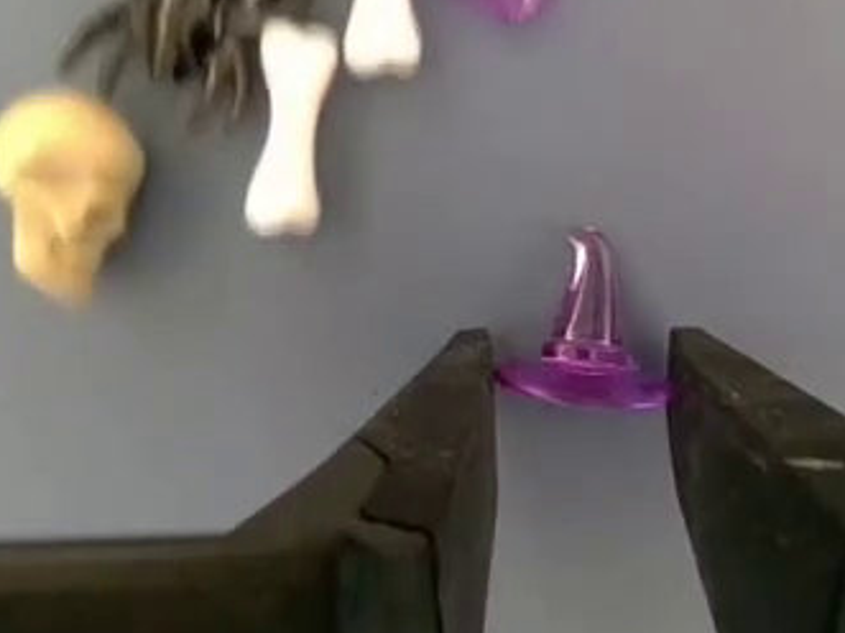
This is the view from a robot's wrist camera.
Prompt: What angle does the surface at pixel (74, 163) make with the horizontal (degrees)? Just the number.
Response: 22

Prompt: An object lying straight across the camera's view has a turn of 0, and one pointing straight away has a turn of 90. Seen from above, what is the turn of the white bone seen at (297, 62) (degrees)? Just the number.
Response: 83

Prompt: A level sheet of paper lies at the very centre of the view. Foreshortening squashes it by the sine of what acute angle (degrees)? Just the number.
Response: 76

